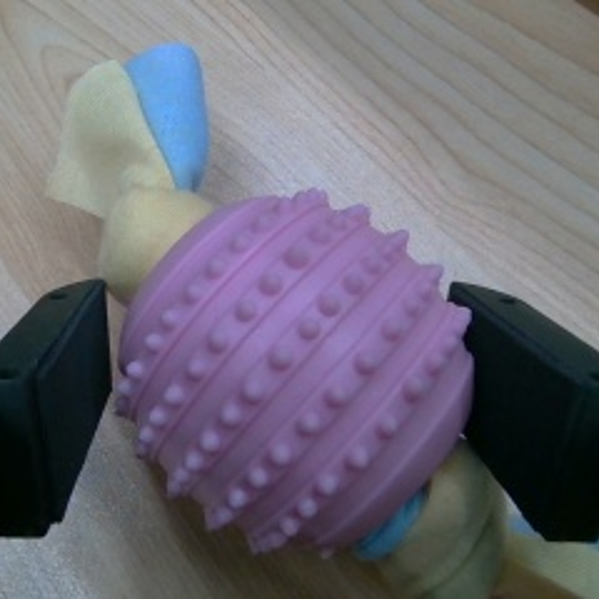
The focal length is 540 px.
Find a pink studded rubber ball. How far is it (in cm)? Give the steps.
Location: (293, 393)
Opposite edges: (168, 252), (420, 487)
Span in the image = √((420 − 168)² + (487 − 252)²) = 345 px
Actual span ≈ 4.5 cm
Depth = focal length × actual span / span in the image = 540 × 4.5 / 345 = 7.0 cm
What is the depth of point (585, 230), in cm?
13.4
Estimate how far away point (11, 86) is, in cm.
15.5
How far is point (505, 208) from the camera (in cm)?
13.7
